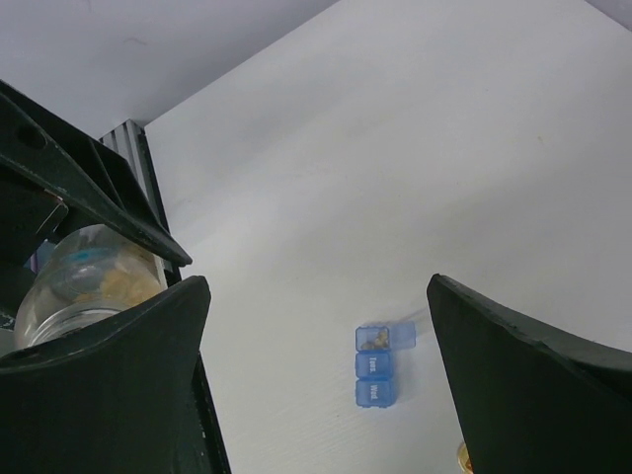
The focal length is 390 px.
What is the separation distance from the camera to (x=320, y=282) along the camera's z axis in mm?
505

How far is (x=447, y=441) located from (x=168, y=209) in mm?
531

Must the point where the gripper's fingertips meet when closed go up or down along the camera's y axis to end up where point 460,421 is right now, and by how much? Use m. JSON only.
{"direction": "down", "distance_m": 0.040}

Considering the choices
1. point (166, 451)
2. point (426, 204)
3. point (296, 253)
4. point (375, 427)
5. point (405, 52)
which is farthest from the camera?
point (405, 52)

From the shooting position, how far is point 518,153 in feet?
1.572

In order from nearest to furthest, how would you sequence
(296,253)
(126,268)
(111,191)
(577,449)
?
1. (577,449)
2. (126,268)
3. (111,191)
4. (296,253)

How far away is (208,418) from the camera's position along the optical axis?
491 mm

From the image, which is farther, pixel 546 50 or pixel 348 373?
pixel 546 50

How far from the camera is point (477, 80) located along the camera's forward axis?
1.768ft

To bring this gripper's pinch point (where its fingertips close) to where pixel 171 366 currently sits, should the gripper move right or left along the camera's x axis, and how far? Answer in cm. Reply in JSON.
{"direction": "left", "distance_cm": 4.3}

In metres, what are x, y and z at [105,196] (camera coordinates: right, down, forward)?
(-0.094, -0.019, 0.167)

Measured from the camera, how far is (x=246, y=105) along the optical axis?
68.2 cm

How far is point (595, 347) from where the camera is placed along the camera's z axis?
0.264 ft

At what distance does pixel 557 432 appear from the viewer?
0.070 meters

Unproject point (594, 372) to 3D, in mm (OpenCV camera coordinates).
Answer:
(43, 21, 60)

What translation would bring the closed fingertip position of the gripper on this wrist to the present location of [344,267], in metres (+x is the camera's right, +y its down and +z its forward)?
(0.032, 0.019, 0.352)

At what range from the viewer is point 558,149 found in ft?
1.523

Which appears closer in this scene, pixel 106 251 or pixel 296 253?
pixel 106 251

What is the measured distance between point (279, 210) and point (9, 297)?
1.340 ft

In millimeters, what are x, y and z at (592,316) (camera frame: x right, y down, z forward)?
(277, 78, 388)

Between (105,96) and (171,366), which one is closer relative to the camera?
(171,366)

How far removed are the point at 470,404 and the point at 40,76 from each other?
815 mm

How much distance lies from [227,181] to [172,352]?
541 mm

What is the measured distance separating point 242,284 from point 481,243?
31.8 cm

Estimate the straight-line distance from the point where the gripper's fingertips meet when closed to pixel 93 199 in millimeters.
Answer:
102

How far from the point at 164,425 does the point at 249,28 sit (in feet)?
2.464

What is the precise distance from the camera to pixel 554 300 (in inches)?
15.96
